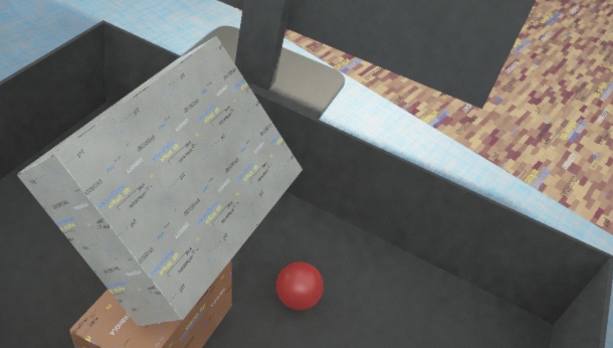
Estimate how far from the lens the ball seen at (299, 286) is. Report lengths in centimetres. Return JSON. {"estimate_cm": 59.8}
From the camera, how far is the box seen at (167, 183), in centimetres? Return JSON. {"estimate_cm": 48.1}
Which of the spot at pixel (538, 234) or the spot at pixel (173, 339) is the shorter distance from the camera? Return JSON. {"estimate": "spot at pixel (173, 339)"}
Please determine how far apart the box seen at (167, 183) and the ball seen at (299, 286) are. Report lengths in centimetres. Return JSON. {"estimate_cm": 18.4}
If you measured from the camera, would the spot at pixel (304, 248) or the spot at pixel (318, 92) be closer? Return JSON. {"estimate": "spot at pixel (304, 248)"}
How far away from the viewer does the spot at pixel (429, 310) sit, in centimetres? Return JSON. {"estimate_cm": 66.0}
Is the spot at pixel (418, 331) in excess of 30 centimetres from the lens? Return JSON. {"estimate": true}
What's the camera depth reading for the spot at pixel (607, 309), in centimetres? Return JSON. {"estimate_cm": 55.2}
